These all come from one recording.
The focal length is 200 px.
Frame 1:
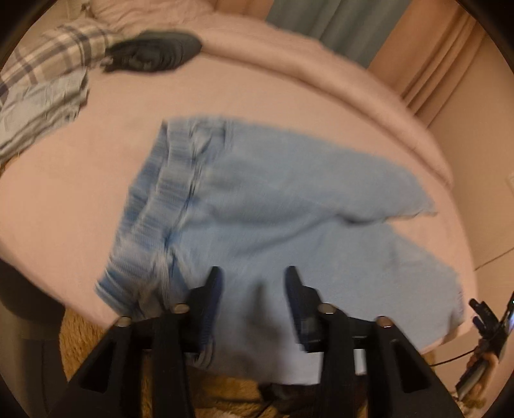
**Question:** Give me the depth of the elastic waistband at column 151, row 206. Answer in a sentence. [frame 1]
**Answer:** The z-distance from the camera to the elastic waistband at column 151, row 206 is 6.3 inches.

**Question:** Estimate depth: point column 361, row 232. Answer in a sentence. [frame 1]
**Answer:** Point column 361, row 232 is at a depth of 9.6 inches.

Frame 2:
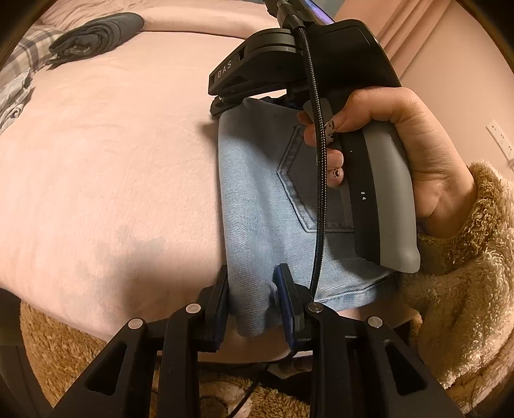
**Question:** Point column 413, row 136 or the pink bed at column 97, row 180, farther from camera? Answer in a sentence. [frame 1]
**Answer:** For point column 413, row 136 versus the pink bed at column 97, row 180, the deeper object is point column 413, row 136.

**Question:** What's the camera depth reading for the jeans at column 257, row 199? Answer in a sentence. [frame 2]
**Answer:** The estimated depth of the jeans at column 257, row 199 from the camera is 5.6 inches.

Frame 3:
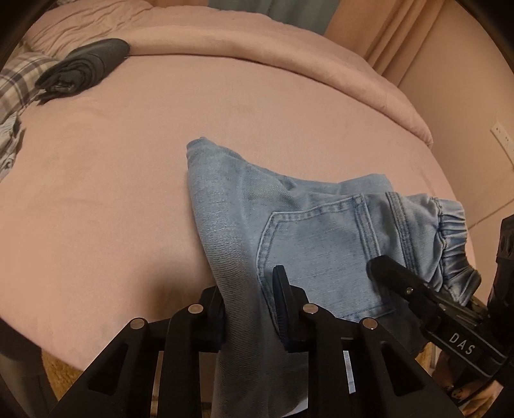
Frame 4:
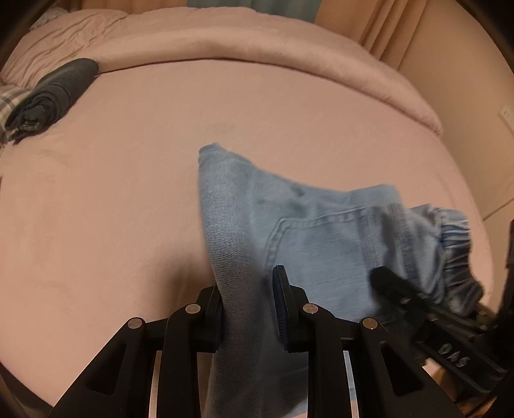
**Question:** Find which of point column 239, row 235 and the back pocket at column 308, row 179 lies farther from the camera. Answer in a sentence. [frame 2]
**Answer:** Checking point column 239, row 235 against the back pocket at column 308, row 179, the farther from the camera turns out to be the back pocket at column 308, row 179.

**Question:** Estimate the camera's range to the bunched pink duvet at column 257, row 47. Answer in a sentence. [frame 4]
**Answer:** The bunched pink duvet at column 257, row 47 sits 12.6 inches from the camera.

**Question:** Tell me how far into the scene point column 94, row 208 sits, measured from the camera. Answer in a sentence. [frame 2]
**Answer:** Judging by eye, point column 94, row 208 is 4.5 inches from the camera.

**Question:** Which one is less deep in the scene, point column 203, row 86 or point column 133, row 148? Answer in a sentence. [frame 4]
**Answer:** Of point column 203, row 86 and point column 133, row 148, the lower depth value goes to point column 133, row 148.

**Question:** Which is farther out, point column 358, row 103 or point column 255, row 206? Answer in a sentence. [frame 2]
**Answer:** Out of point column 358, row 103 and point column 255, row 206, the one further from the camera is point column 255, row 206.

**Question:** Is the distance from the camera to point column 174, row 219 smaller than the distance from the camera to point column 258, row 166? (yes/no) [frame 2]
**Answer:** yes

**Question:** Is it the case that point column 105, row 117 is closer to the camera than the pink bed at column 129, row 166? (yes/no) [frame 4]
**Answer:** no

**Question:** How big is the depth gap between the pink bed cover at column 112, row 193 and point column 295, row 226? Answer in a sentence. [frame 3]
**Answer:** The distance from the camera to the pink bed cover at column 112, row 193 minus the distance to point column 295, row 226 comes out to 1.0 inches.

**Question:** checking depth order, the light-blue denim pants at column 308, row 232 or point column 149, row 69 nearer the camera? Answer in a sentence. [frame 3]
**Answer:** Of the light-blue denim pants at column 308, row 232 and point column 149, row 69, the camera is closer to the light-blue denim pants at column 308, row 232.

